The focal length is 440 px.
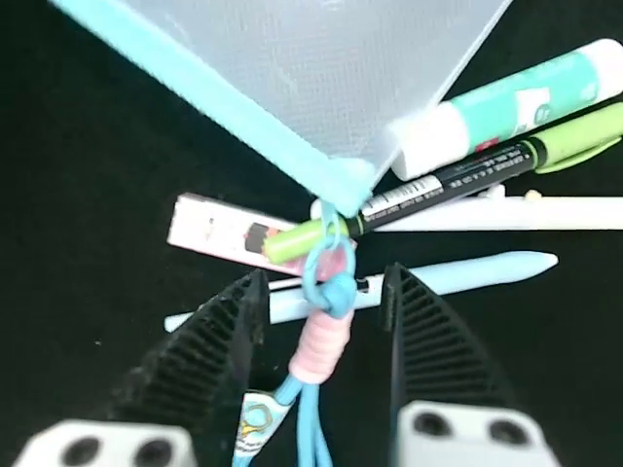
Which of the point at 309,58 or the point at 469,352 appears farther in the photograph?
the point at 309,58

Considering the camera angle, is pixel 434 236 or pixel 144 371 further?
pixel 434 236

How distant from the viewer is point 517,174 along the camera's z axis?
0.158 m

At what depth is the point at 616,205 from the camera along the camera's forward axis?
167 mm

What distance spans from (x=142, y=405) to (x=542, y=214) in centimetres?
14.8

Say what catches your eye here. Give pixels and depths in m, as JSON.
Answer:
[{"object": "pink eraser", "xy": [219, 228], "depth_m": 0.142}, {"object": "glue stick", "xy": [506, 98], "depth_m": 0.147}, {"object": "white pen", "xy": [506, 213], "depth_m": 0.162}, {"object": "light blue pen", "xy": [467, 273], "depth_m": 0.167}]

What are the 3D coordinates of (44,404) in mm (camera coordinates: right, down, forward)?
(-96, 65, 162)

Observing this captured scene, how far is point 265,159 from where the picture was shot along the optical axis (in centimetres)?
15.4

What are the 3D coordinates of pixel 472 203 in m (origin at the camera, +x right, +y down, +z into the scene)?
(0.060, -0.009, 0.160)

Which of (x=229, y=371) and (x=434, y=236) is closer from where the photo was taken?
(x=229, y=371)

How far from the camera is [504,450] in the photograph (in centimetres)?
7.2

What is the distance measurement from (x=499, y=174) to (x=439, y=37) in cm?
5.2

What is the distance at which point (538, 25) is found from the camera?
0.156 m

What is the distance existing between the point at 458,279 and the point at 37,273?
151 mm

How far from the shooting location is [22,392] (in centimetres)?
16.1

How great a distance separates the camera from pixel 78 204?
150mm

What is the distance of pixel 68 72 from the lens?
0.141m

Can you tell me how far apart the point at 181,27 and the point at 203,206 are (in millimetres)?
58
